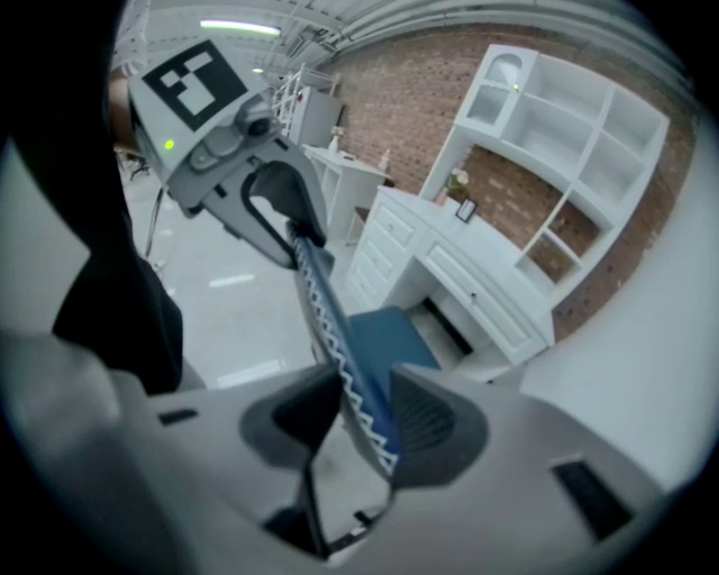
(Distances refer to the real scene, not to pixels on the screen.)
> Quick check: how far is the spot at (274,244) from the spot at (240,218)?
1.3 inches.
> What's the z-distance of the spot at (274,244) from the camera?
5.1 inches.
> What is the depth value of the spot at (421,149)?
47.2 inches.
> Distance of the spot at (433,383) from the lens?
3.0 inches.
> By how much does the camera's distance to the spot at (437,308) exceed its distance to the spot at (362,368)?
49.6 inches.
